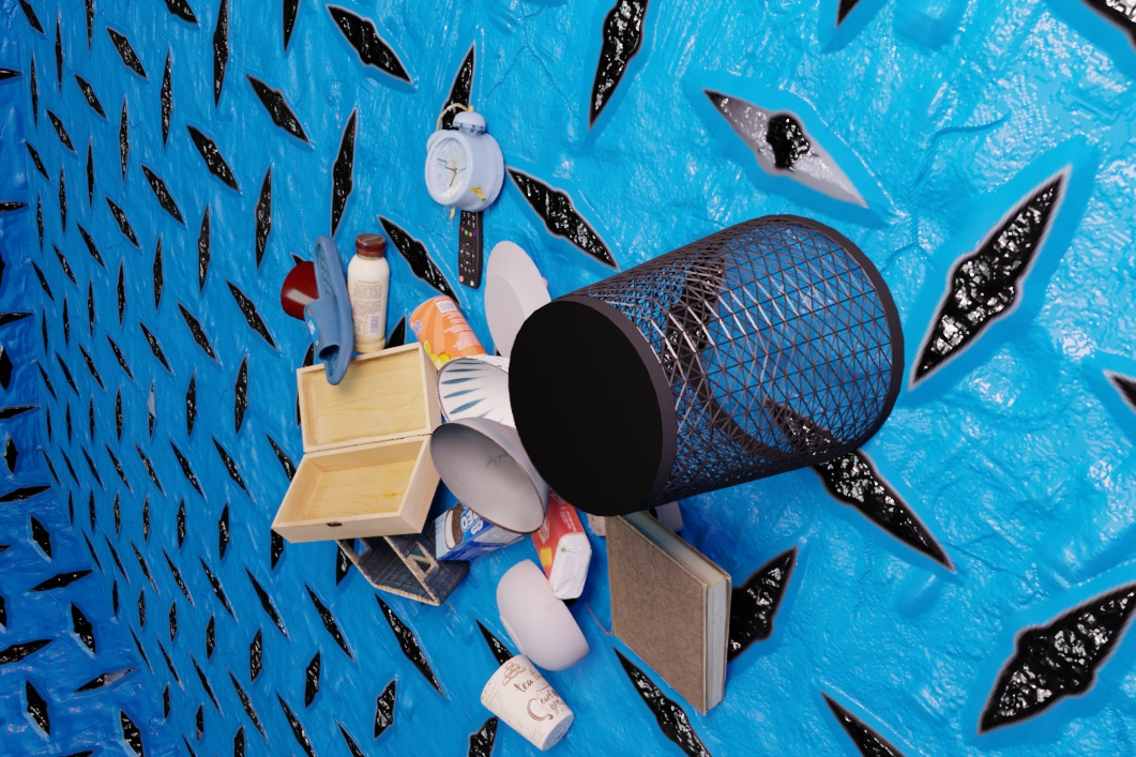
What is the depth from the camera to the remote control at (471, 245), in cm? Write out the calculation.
Opposite edges: (470, 211), (470, 287)
Physical span across the view ≈ 8.9 cm
Span in the image = 287 - 211 = 76 px
Focal length ≈ 980 px
Depth = focal length · physical span / span in the image = 980 · 8.9 / 76 = 114.8 cm
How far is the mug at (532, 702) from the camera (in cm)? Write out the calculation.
Opposite edges: (494, 672), (566, 732)
Physical span across the view ≈ 12.0 cm
Span in the image = √((566 - 494)² + (732 - 672)²) = 94 px
Depth = focal length · physical span / span in the image = 980 · 12.0 / 94 = 125.1 cm
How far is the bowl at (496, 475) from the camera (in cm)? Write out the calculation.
Opposite edges: (458, 419), (523, 533)
Physical span across the view ≈ 13.8 cm
Span in the image = √((523 - 458)² + (533 - 419)²) = 131 px
Depth = focal length · physical span / span in the image = 980 · 13.8 / 131 = 103.2 cm
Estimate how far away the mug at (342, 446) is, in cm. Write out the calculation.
Opposite edges: (303, 451), (390, 439)
Physical span across the view ≈ 12.9 cm
Span in the image = √((390 - 303)² + (451 - 439)²) = 88 px
Depth = focal length · physical span / span in the image = 980 · 12.9 / 88 = 143.7 cm
